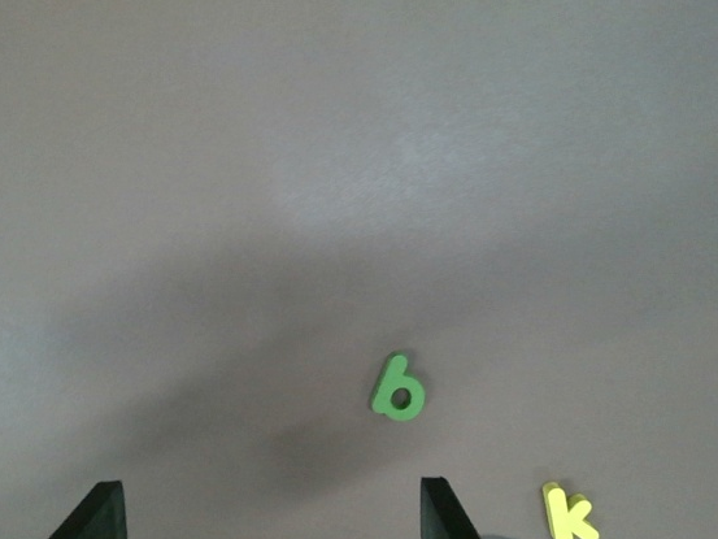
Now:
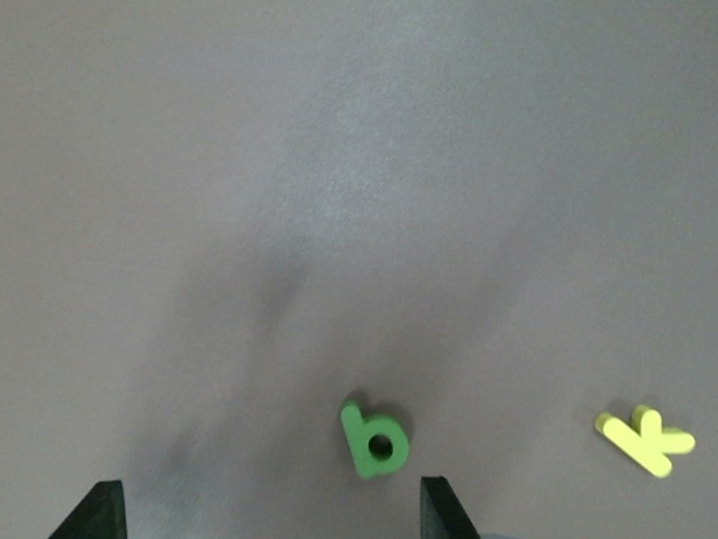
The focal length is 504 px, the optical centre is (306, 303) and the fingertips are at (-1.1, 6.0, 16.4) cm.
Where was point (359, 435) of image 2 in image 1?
[392, 380]
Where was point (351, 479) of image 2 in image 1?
[363, 406]
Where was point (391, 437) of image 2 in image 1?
[413, 396]
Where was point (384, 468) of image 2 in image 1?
[395, 414]
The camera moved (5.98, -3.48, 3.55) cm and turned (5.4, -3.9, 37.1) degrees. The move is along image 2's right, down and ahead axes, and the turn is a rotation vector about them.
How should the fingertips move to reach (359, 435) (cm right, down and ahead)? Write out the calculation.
In image 1: (392, 380)
Lens distortion: small
Corrected for the turn = (392, 380) rotated by (-5.4, 3.9, -37.1) degrees = (472, 347)
Parallax in x = 472 - 359 = 113 px
Pixels from centre = 472 - 306 = 166 px
Depth = (focal length · move right - pixels from centre · move ahead) / parallax = (504 · 5.98 - 166 · 3.55) / 113 = (3013.92 - 589.3) / 113 = 2424.62 / 113 = 21.5 cm
Right of the camera = (x - centre x) · depth / focal length = (359 - 306) · 21.5 / 504 = 2.3 cm
Down from the camera = (y - centre y) · depth / focal length = (435 - 303) · 21.5 / 504 = 5.6 cm
Offset = (right, down, depth) - fingertips = (2.3, 5.6, 21.5) - (-1.1, 6.0, 16.4) = (3.4, -0.4, 5.1) cm
Between the fingers? no
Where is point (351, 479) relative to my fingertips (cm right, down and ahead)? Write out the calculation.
In image 1: (363, 406)
Lens distortion: small
Corrected for the turn = (363, 406) rotated by (-5.4, 3.9, -37.1) degrees = (465, 386)
Parallax in x = 465 - 351 = 114 px
Pixels from centre = 465 - 306 = 159 px
Depth = (focal length · move right - pixels from centre · move ahead) / parallax = (504 · 5.98 - 159 · 3.55) / 114 = (3013.92 - 564.45) / 114 = 2449.47 / 114 = 21.5 cm
Right of the camera = (x - centre x) · depth / focal length = (351 - 306) · 21.5 / 504 = 1.9 cm
Down from the camera = (y - centre y) · depth / focal length = (479 - 303) · 21.5 / 504 = 7.5 cm
Offset = (right, down, depth) - fingertips = (1.9, 7.5, 21.5) - (-1.1, 6.0, 16.4) = (3.0, 1.5, 5.1) cm
Between the fingers? no
